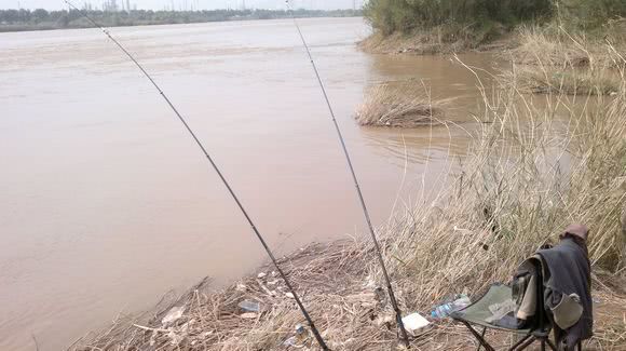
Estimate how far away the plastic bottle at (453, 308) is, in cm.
303.0
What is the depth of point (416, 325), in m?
2.966
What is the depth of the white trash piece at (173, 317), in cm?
368.6
